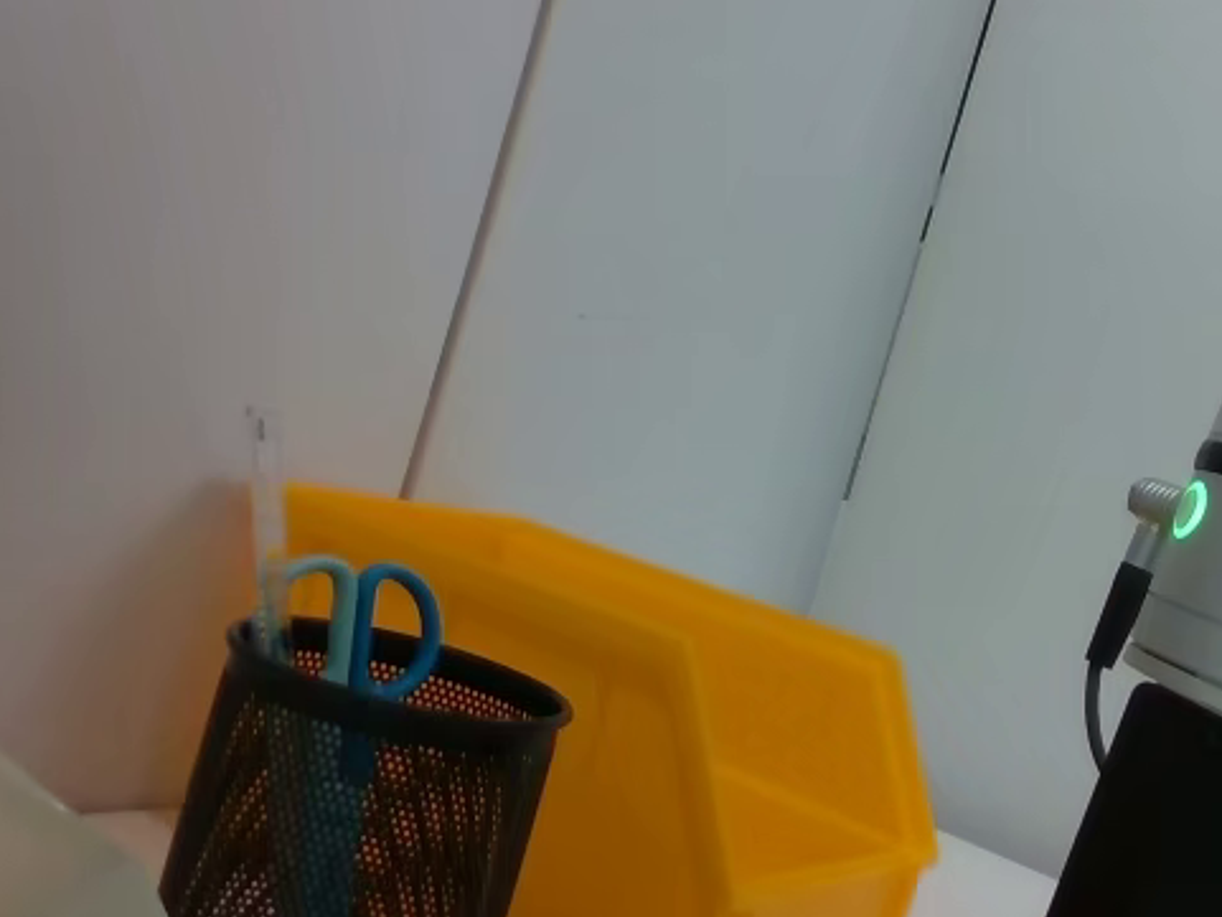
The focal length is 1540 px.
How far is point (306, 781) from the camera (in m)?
0.335
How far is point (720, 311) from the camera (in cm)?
76.0
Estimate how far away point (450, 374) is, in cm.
60.2
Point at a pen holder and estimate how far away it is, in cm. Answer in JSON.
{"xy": [351, 842], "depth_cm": 33.6}
